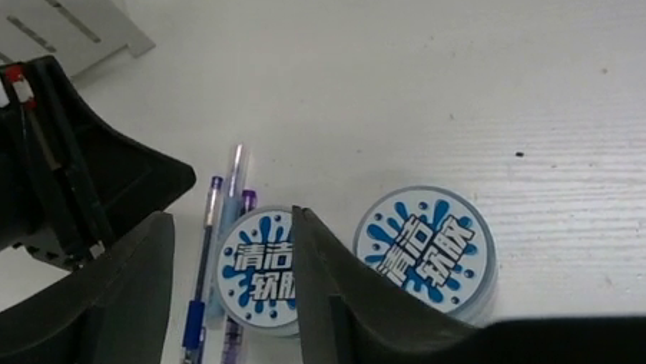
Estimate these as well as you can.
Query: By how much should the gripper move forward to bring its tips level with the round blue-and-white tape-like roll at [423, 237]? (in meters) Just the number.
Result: 0.055
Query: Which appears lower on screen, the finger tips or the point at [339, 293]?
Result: the point at [339, 293]
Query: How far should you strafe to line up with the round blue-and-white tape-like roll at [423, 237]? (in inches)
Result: right: 3.3
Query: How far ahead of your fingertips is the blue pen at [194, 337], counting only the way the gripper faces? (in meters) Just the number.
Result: 0.057
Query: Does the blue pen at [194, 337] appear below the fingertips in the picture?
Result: yes
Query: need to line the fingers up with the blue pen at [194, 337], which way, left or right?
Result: left
